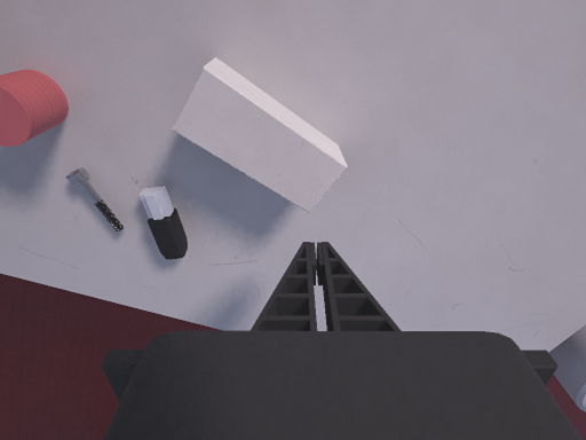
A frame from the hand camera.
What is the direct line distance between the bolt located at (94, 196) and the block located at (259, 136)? About 0.099 meters, straight-line.
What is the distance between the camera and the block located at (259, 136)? I'd estimate 0.135 meters.
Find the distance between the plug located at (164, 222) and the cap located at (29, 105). About 0.073 meters.
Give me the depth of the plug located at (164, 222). 0.173 meters.
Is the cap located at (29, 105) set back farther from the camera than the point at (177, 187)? No
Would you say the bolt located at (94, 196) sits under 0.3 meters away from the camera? Yes
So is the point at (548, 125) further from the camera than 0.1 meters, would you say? Yes
